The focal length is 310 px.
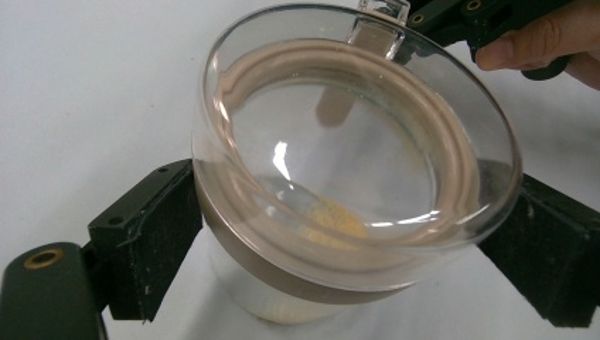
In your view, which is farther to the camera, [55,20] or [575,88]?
[575,88]

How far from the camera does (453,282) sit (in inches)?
6.49

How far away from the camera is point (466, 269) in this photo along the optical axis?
0.558 ft

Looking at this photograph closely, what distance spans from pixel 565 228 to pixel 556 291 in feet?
0.046

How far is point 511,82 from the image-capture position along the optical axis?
0.871 ft

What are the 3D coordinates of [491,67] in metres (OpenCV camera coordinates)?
(0.100, -0.053, 0.157)

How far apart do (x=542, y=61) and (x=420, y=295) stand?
0.137 meters

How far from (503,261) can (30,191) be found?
19.7 centimetres

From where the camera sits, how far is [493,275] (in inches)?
6.75

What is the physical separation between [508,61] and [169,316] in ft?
0.664

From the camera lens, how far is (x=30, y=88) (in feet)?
0.579

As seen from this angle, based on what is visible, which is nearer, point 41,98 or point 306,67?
point 306,67

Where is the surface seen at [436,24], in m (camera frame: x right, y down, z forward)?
(0.062, -0.065, 0.137)

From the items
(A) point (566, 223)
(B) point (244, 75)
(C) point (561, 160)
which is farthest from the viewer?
(C) point (561, 160)

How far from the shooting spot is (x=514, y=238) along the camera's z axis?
7.6cm

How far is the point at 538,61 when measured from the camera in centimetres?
15.6

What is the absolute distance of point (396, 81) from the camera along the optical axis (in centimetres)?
9.9

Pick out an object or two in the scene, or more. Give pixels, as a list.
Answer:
- closed glass lid (354, 135)
